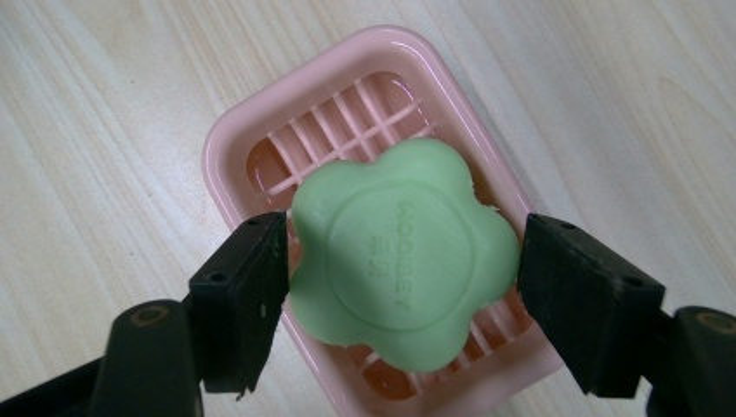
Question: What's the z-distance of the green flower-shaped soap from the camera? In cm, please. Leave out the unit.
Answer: 10

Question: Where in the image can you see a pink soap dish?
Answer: (236, 143)

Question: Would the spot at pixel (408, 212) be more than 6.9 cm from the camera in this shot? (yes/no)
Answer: yes

